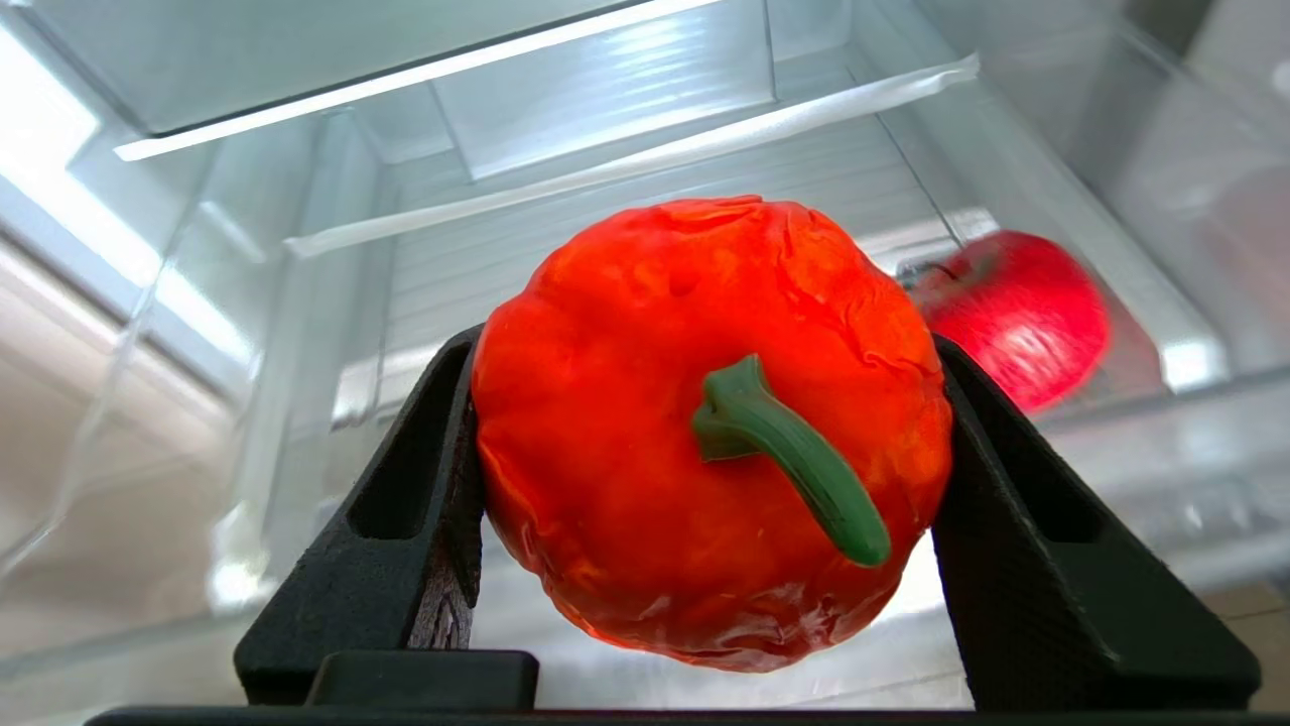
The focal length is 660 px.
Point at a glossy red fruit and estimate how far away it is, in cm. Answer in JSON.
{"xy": [1018, 313], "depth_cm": 28.3}
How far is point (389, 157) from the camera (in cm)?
54.1
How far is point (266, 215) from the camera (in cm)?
43.0
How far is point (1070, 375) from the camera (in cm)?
28.7
